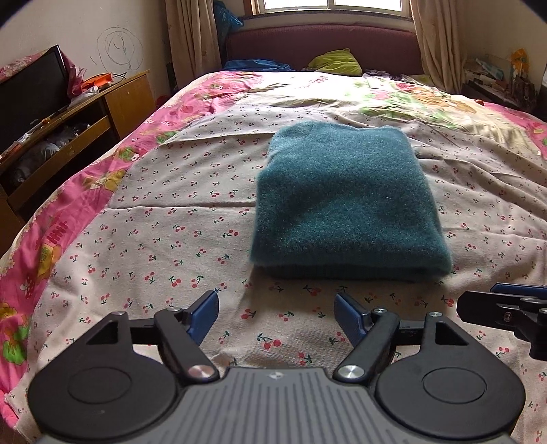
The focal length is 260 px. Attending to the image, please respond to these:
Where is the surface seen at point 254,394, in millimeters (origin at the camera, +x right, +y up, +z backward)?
(-5, -36, -50)

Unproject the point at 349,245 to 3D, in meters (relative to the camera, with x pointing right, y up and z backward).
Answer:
(0.067, -0.008, -0.226)

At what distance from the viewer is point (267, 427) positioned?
0.132 feet

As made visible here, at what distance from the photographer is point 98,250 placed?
1.072 feet

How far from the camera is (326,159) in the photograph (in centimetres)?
28.7

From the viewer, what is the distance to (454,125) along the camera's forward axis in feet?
1.696

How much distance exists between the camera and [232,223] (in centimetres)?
32.3

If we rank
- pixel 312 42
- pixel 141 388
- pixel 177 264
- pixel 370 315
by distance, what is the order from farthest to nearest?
1. pixel 312 42
2. pixel 177 264
3. pixel 370 315
4. pixel 141 388

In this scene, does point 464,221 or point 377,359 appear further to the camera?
point 464,221

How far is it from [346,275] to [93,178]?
0.537 metres

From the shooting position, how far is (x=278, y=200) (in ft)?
0.811

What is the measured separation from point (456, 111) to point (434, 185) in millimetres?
562

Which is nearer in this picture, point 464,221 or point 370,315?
point 370,315

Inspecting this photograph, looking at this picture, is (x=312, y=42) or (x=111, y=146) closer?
(x=111, y=146)

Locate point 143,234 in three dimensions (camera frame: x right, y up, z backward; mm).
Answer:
(-191, 4, -332)

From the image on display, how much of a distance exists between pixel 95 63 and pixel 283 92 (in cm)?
151.1

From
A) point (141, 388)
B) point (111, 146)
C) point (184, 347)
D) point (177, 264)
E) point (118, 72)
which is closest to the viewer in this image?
point (141, 388)

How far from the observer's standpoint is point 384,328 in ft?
0.284

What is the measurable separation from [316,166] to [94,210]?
15.54 inches

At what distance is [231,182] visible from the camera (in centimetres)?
38.8

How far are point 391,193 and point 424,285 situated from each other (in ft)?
0.361

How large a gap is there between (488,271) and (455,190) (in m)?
0.164

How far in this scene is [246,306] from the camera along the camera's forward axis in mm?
231
